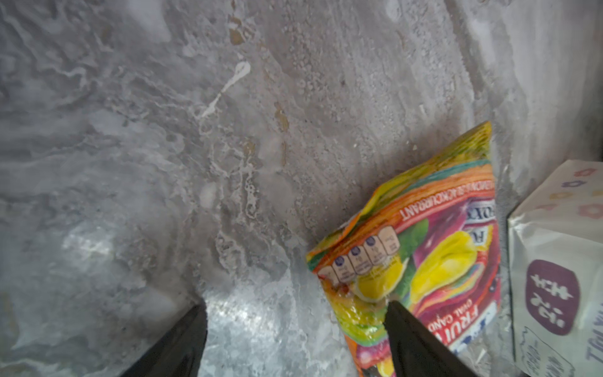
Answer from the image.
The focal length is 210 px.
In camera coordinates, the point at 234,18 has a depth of 0.082 m.
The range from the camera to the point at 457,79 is 0.136 m.
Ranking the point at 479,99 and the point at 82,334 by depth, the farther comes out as the point at 479,99.
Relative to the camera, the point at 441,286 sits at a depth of 0.121 m.
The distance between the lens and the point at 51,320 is 0.076 m.
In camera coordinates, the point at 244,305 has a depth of 0.105 m.
